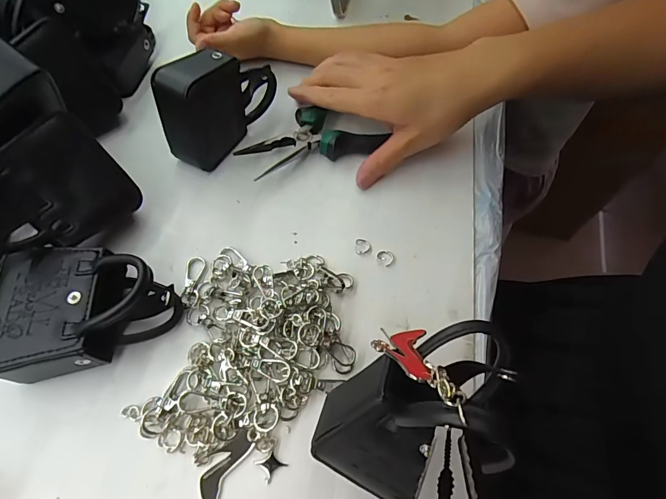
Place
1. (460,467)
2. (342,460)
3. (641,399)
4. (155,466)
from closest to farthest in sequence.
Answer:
(460,467) < (342,460) < (155,466) < (641,399)

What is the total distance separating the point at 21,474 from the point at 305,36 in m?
0.397

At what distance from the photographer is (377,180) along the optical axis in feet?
1.101

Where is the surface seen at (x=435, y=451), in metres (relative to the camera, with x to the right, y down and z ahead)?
(0.037, 0.073, 0.145)

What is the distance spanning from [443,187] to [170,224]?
0.726ft

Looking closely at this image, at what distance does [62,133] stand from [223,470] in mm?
228

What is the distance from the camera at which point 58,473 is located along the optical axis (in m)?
0.223

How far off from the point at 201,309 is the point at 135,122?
19.8 cm

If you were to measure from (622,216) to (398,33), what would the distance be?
1.328 meters

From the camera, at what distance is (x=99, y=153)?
0.272 meters

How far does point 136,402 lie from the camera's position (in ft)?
0.803

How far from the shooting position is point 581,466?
26.9 centimetres

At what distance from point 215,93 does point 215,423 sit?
0.229 metres

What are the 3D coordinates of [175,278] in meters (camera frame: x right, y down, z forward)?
(-0.112, 0.021, 0.288)

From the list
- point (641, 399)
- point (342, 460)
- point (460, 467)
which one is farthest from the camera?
point (641, 399)

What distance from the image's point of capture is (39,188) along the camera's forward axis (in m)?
0.251

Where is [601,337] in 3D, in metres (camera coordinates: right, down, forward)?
(0.205, 0.067, 0.309)

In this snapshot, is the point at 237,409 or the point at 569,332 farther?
the point at 569,332

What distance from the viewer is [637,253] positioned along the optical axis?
4.570ft

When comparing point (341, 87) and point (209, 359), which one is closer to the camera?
point (209, 359)

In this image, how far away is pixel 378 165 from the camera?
0.328 metres

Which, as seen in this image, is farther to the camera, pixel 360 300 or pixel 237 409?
pixel 360 300

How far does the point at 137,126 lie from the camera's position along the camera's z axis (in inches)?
14.10
